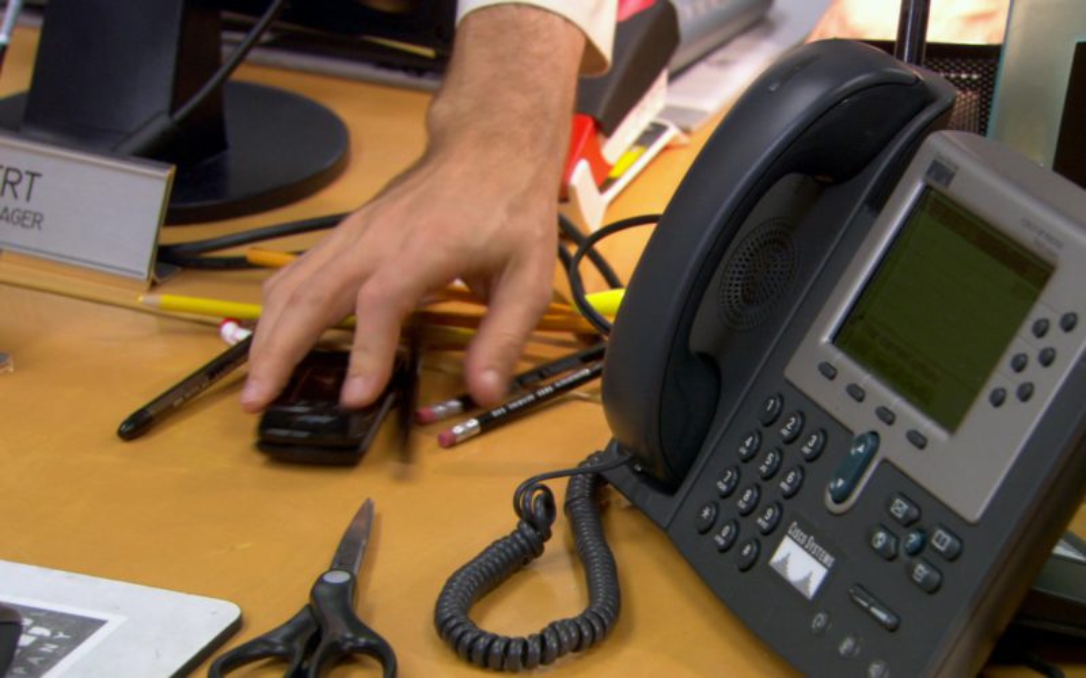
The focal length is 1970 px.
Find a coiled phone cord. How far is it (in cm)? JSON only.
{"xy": [527, 552], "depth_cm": 70.7}
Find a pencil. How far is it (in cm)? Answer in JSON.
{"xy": [422, 315], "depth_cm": 85.4}
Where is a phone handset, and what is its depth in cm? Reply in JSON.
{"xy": [709, 212], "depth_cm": 68.5}
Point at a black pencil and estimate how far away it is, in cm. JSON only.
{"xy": [517, 384], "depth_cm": 82.0}
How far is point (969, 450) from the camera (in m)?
0.631
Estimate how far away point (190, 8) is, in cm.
98.7
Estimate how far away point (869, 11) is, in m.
0.971
